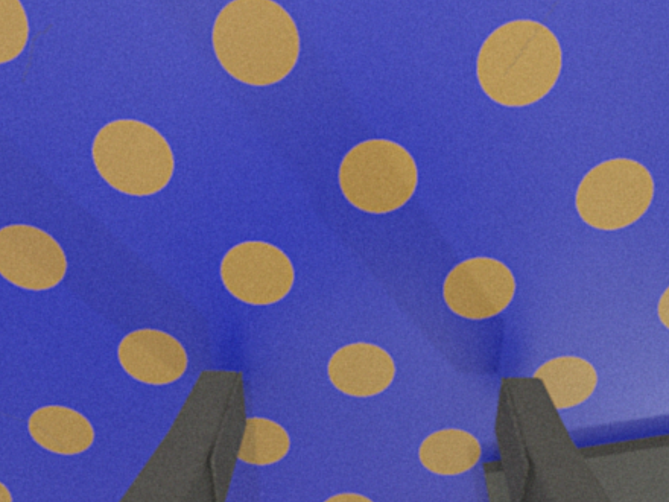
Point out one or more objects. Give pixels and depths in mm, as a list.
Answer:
- tile [648, 501]: 176 mm

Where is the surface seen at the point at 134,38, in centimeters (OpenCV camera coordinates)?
(-4.0, -4.3, 13.0)

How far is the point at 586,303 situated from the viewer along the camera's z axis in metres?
0.152

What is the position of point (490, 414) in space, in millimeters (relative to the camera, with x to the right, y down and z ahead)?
(43, 45, 170)

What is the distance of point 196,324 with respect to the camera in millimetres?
161

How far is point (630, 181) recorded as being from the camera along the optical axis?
13.7 cm

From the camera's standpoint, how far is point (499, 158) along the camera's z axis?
0.447 feet

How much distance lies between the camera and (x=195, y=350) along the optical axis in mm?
165

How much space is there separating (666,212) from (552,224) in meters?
0.026

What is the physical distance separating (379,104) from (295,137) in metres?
0.020

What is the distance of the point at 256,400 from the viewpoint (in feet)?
0.563

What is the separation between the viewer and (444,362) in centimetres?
16.3

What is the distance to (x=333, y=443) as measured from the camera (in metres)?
0.177
